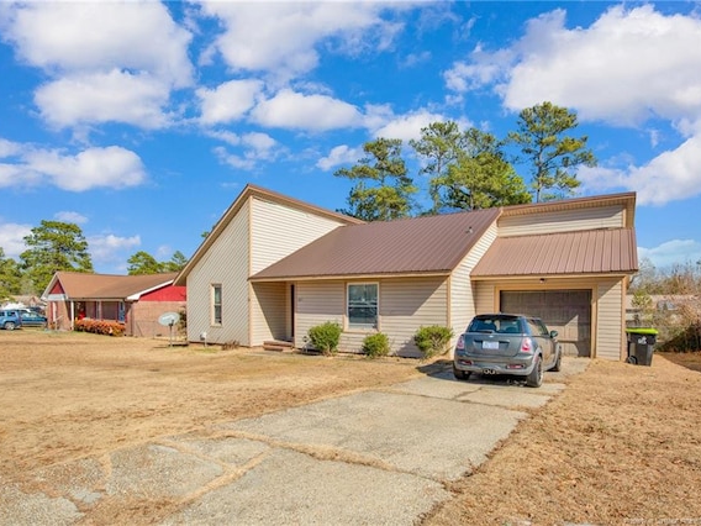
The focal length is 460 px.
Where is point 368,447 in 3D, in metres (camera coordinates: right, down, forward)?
(0.22, 2.22, 5.60)

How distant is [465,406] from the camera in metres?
7.78

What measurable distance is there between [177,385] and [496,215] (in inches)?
520

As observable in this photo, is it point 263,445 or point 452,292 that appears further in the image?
point 452,292

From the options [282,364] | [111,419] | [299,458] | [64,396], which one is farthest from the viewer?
[282,364]

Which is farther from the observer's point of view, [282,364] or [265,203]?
[265,203]

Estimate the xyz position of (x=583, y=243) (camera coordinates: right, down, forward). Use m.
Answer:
(8.15, -0.67, 16.07)

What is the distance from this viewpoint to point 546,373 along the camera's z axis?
11.6m

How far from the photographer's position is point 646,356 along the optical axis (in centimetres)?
1361

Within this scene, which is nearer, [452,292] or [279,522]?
[279,522]

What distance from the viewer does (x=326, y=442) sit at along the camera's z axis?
19.1 feet

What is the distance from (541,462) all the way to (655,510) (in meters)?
1.29

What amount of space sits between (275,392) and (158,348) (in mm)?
13358

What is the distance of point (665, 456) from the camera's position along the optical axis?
5.29 meters

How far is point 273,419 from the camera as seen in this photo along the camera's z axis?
23.2 ft

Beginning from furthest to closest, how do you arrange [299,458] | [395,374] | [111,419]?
[395,374]
[111,419]
[299,458]

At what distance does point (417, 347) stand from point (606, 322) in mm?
5906

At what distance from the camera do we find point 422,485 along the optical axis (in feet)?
14.5

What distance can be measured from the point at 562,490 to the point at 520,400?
4117mm

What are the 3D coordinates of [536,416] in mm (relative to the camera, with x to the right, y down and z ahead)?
(2865, 2368, 7096)

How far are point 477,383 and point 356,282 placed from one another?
23.2ft

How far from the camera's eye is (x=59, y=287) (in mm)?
38433

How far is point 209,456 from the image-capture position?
5338mm
